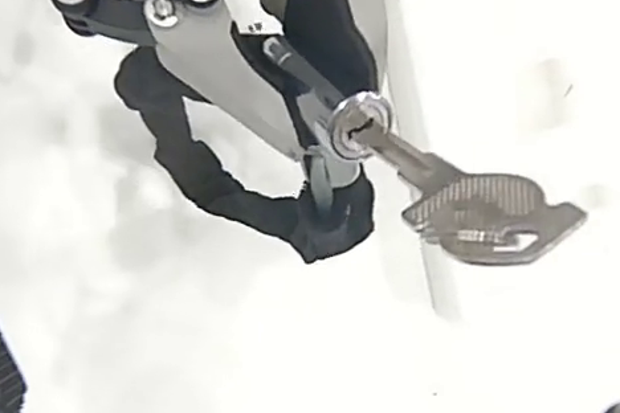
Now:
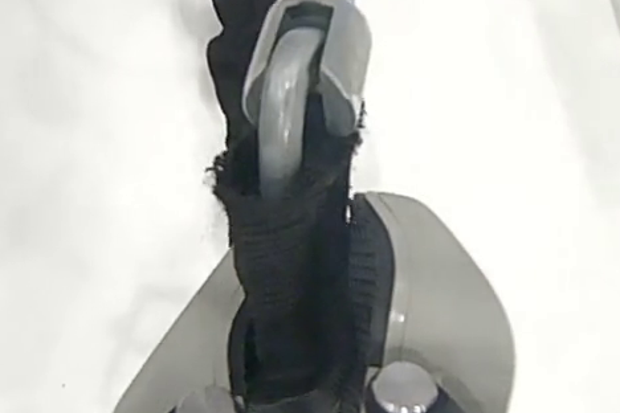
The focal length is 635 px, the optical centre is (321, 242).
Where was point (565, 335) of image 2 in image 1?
[370, 401]
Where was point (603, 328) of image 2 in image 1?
[395, 399]
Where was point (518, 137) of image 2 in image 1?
[354, 274]
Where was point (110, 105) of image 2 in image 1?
[102, 222]
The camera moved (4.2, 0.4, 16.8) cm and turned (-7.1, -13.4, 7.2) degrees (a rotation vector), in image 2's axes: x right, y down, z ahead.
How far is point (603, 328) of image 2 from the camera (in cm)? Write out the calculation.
Match in image 1: (395, 399)
Lens distortion: too large to triangulate
Depth ≈ 31.3 cm
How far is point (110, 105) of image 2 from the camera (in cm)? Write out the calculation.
Match in image 1: (102, 222)
Lens distortion: small
With the camera's turn undone = (102, 222) rotated by (7.1, 13.4, -7.2) degrees = (251, 163)
Parallax in x = 251 - 110 = 141 px
Pixels from centre = 251 - 321 = -70 px
Depth = (focal length * move right - pixels from centre * move ahead) / parallax = (635 * 4.2 - (-70) * 16.8) / 141 = (2667 - (-1176)) / 141 = 3843 / 141 = 27.3 cm
